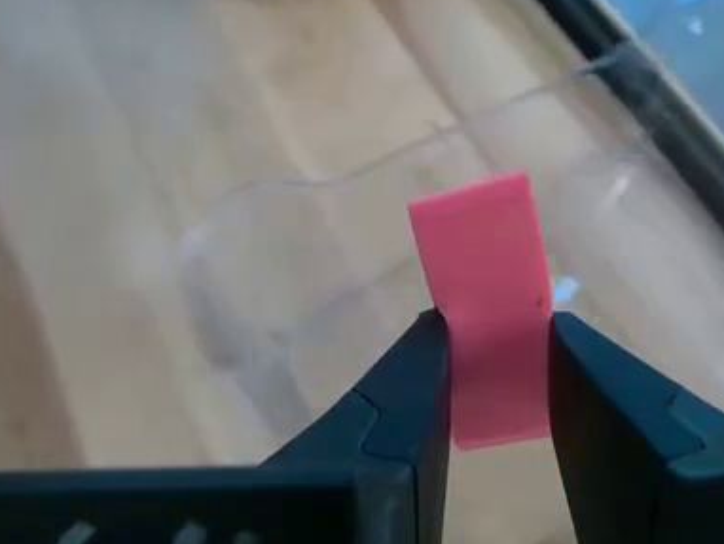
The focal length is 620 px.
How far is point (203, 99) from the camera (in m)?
0.344
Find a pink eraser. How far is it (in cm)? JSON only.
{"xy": [478, 234], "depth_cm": 9.8}
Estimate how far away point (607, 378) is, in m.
0.079
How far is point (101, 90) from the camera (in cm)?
33.8
